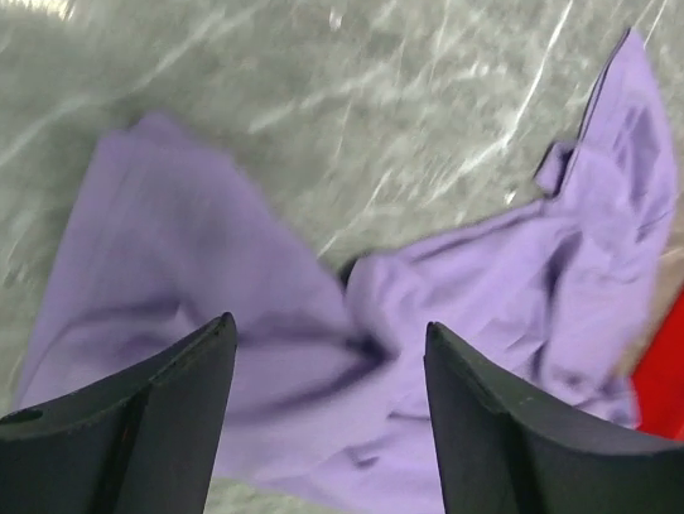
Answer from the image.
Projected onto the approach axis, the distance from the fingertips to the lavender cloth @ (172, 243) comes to 6.6 cm.
